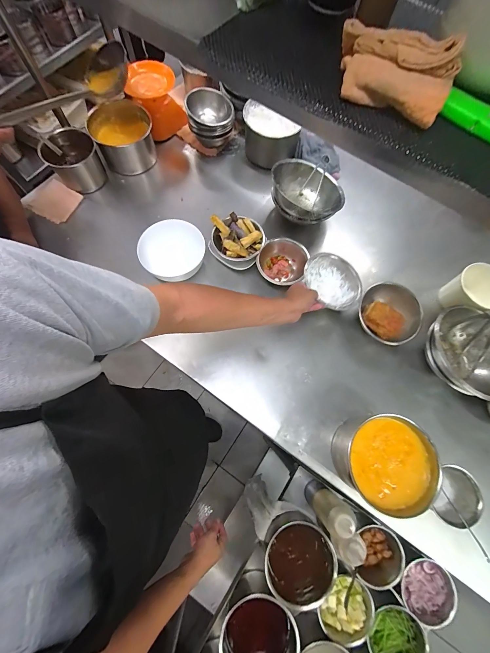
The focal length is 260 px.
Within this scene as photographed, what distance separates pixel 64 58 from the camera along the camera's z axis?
118.8 centimetres

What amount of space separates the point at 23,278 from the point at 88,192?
0.881m

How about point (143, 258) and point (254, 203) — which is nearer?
point (143, 258)

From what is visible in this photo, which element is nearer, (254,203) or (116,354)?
(254,203)

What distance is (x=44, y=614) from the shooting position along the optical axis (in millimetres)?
175

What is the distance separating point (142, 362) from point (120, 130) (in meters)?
1.113

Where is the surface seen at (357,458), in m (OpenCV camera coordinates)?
(0.248, 0.290, 0.569)

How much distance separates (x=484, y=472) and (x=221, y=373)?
2.445 ft

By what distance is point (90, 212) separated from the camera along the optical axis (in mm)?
860

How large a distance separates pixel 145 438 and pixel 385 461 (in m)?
0.620

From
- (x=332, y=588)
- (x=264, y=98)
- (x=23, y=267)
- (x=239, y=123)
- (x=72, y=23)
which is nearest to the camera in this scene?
(x=23, y=267)

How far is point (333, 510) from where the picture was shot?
0.532 metres

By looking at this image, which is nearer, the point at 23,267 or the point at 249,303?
the point at 23,267

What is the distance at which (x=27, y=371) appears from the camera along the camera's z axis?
0.179 m

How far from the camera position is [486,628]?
1.146 meters

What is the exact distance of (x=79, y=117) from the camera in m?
1.323

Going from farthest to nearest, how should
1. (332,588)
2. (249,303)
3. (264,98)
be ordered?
(332,588) → (249,303) → (264,98)

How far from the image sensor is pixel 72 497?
0.210m

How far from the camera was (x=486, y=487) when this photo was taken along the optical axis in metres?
0.676

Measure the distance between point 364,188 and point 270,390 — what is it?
0.790 meters

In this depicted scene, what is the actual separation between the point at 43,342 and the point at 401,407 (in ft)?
2.687

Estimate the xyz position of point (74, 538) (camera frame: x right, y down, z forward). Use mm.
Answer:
(-140, 173, 212)

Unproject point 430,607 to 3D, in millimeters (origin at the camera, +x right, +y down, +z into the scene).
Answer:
(424, 643, 592)
